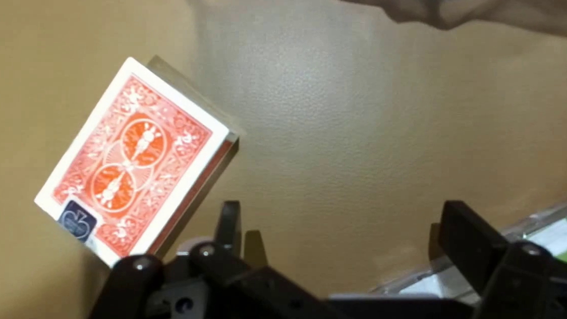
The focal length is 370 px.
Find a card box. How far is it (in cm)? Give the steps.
Location: (132, 159)
Endpoints: (83, 243), (192, 90)
Apparent size = √((192 - 83)² + (243 - 90)²) = 188 px
Actual size ≈ 10.0 cm
Distance from the camera = focal length × actual size / apparent size = 370 × 10.0 / 188 = 19.7 cm
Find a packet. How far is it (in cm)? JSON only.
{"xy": [556, 238], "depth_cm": 17.3}
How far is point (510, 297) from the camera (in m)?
0.09
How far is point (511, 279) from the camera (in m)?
0.10
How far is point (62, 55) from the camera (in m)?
0.23
